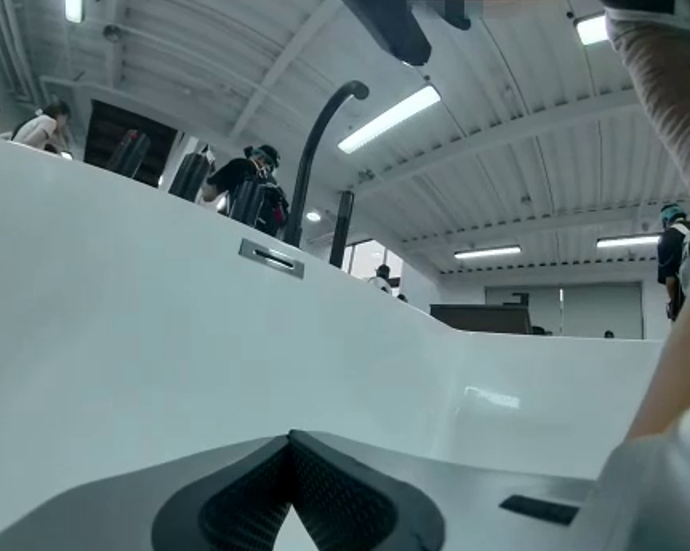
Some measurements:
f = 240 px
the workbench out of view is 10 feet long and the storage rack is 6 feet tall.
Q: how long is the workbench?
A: the workbench is 10 feet long.
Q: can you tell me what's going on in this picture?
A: it's a low view from inside a glossy white basin, with dark gripper fingers at the bottom and a few people around a big room with strip lights on the ceiling.
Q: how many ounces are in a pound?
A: 16 ounces
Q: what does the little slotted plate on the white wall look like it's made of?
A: it looks like it's made of metal.
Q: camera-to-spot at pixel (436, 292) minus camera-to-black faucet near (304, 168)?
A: The spot at pixel (436, 292) is 5.62 meters farther back.
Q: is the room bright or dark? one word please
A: bright
